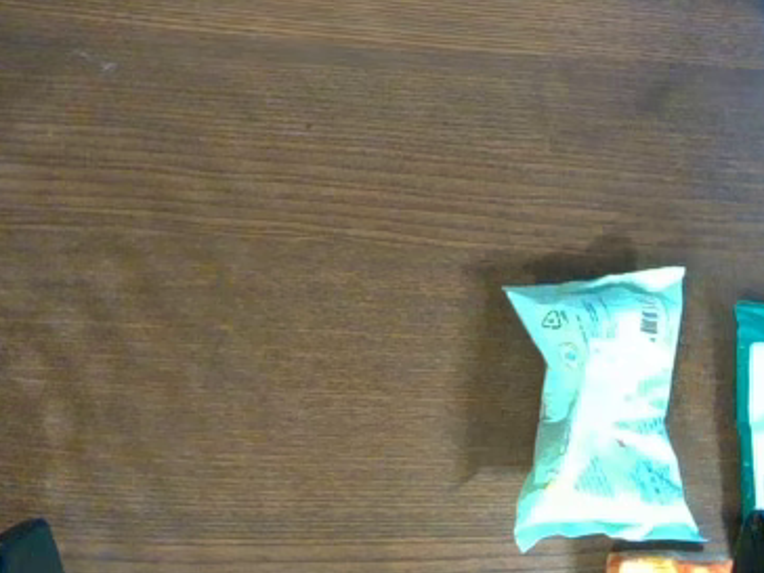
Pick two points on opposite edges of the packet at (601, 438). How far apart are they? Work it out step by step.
Real span ≈ 11.0 cm
Edges: (590, 281), (608, 535)
Span in pixels = √((608 - 590)² + (535 - 281)²) = 255 px
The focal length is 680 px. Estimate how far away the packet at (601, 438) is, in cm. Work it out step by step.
Distance from the camera = focal length · real span / span in pixels = 680 · 11.0 / 255 = 29.3 cm
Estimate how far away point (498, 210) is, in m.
0.340
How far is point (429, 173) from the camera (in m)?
0.340
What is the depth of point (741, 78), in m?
0.359
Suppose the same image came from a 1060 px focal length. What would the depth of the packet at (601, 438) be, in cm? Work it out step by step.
Distance from the camera = focal length · real span / span in pixels = 1060 · 11.0 / 255 = 45.7 cm
